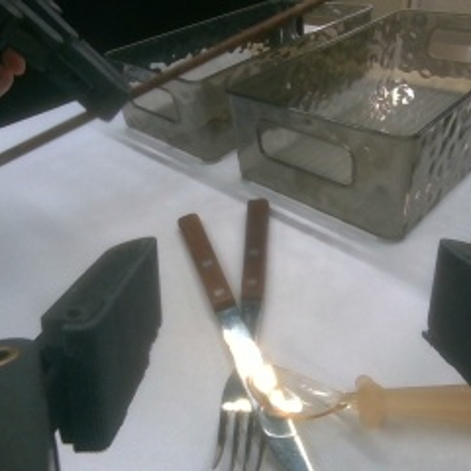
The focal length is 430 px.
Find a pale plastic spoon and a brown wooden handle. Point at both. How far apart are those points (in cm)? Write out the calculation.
Pale plastic spoon: at (301, 399), depth ≈ 20.3 cm
Brown wooden handle: at (218, 289), depth ≈ 25.1 cm
Offset across the image ≈ 6.3 cm
Depth offset = 25.1 - 20.3 = 4.8 cm
Total distance = √(offset across the image² + depth offset²) = √(6.3² + 4.8²) = 7.9 cm
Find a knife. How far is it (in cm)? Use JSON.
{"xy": [279, 426], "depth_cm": 19.1}
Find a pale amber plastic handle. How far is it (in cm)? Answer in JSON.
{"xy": [448, 405], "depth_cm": 18.0}
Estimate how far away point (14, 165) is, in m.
0.43
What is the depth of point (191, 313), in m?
0.25
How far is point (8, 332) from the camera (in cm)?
25.5
